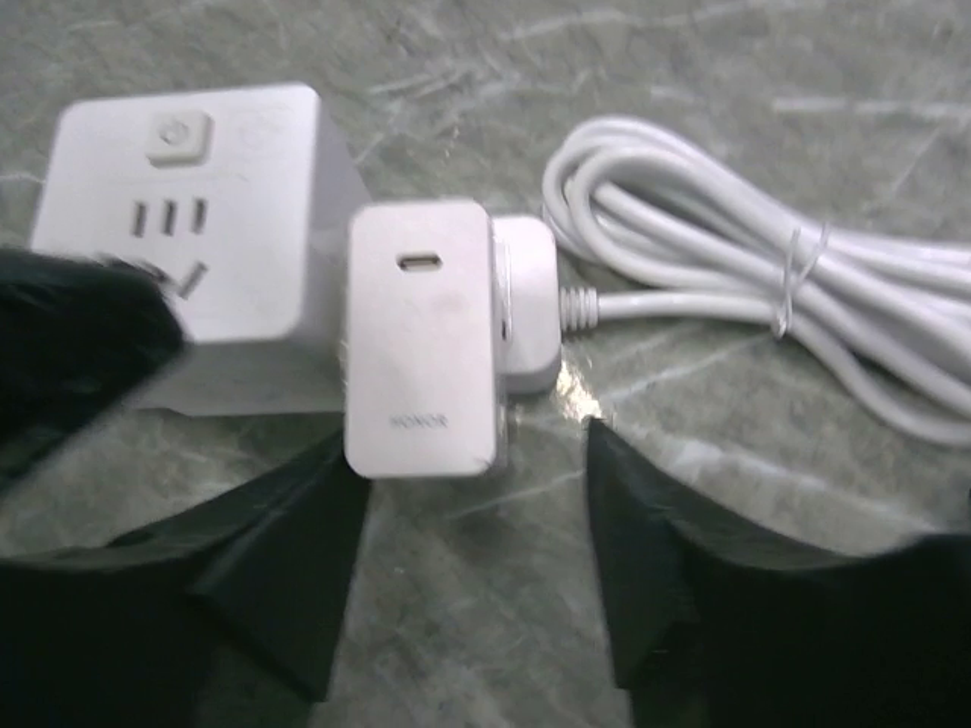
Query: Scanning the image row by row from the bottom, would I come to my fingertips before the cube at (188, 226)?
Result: Yes.
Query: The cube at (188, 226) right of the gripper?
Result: no
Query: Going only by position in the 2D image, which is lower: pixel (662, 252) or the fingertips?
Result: In the 2D image, the fingertips appear lower than pixel (662, 252).
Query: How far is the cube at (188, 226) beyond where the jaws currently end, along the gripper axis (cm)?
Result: That'd be 1.5 centimeters.
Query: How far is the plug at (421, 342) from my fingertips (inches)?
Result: 1.6 inches from the fingertips.
